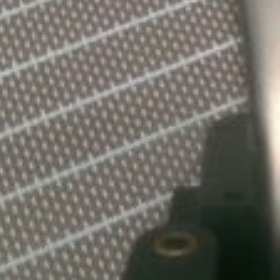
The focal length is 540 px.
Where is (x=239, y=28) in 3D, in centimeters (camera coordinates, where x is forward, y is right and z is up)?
(10.7, 2.0, 2.3)

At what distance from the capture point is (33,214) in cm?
11.2

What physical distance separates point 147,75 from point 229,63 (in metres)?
0.018

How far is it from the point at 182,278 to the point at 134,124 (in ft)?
0.178

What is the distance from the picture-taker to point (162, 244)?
0.070 metres

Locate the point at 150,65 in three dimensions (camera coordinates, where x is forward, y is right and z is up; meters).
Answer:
(0.116, 0.003, 0.016)

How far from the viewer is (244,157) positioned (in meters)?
0.081

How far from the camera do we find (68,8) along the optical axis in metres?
0.121

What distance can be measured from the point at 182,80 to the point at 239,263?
51 millimetres

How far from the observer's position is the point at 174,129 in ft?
0.369

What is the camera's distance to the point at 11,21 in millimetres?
122

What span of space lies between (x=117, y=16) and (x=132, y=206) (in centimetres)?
4.2

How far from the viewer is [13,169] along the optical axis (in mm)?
114

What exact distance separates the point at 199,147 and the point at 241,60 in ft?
0.065

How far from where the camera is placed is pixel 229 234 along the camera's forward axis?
0.072 meters

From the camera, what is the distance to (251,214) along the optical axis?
0.071 m

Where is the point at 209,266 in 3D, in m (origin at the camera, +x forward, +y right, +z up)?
(0.065, 0.009, -0.015)
